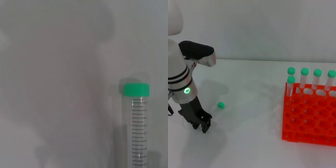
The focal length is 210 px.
> What's the straight distance from the spot at pixel (x=104, y=29) over to the green cap at (x=136, y=89) (meters)? Return JSON.
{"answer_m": 0.064}
> How far away from the viewer does the spot at pixel (x=65, y=132) sit (meters)? Return JSON.
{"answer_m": 0.191}
> Need depth of the spot at pixel (x=104, y=29) from the camera. Measure in meters. Return JSON.
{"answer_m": 0.200}
> Estimate depth: the green cap at (x=136, y=89). Measure in meters. Return JSON.
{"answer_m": 0.187}
> If I'm looking through this camera, how far away is the spot at pixel (x=143, y=113) (meters)? Return JSON.
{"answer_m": 0.197}
> I want to know how far the spot at pixel (x=79, y=65) is from the camera. Measure in meters. Return JSON.
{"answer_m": 0.196}
